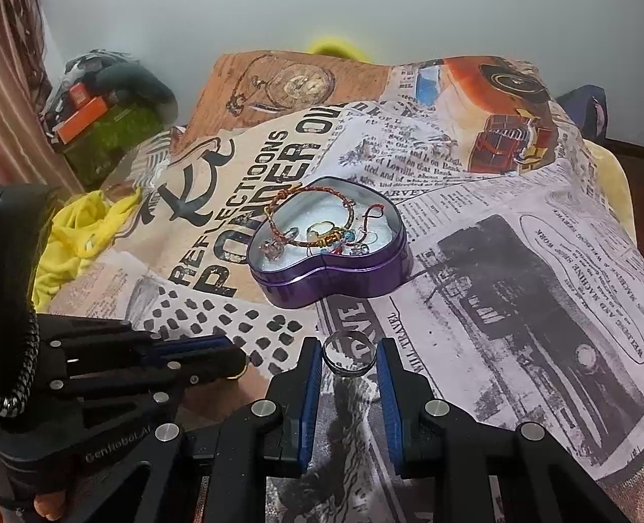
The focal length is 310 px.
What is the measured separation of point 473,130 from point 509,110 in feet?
0.68

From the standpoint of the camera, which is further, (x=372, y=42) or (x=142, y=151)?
(x=372, y=42)

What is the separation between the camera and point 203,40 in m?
1.18

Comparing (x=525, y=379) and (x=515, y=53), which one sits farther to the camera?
(x=515, y=53)

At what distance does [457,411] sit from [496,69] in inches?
27.08

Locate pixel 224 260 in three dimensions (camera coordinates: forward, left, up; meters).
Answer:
(0.250, 0.080, 0.001)

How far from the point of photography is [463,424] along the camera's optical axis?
0.220ft

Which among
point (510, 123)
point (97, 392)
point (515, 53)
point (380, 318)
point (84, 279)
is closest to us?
point (97, 392)

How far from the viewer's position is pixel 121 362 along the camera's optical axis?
0.15m

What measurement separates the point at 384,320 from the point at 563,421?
0.11 m

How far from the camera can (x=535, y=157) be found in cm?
28.1

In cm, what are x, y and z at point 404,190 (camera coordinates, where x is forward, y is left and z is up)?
(25.5, -6.9, 6.0)

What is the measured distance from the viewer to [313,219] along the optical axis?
0.22 m

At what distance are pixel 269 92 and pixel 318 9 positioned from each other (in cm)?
90.6

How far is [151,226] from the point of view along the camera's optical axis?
28.4 cm

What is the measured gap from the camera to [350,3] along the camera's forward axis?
973mm

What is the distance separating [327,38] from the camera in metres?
1.12

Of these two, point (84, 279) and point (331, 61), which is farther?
point (331, 61)

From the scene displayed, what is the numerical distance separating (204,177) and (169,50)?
1.51 meters

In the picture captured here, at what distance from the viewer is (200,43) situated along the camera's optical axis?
1197 mm

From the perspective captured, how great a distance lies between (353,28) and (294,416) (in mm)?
1432

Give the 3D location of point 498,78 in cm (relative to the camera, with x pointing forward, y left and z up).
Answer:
(47.5, -34.1, 37.0)

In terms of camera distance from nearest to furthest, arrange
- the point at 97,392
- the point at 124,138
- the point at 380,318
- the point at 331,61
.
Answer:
1. the point at 97,392
2. the point at 380,318
3. the point at 331,61
4. the point at 124,138
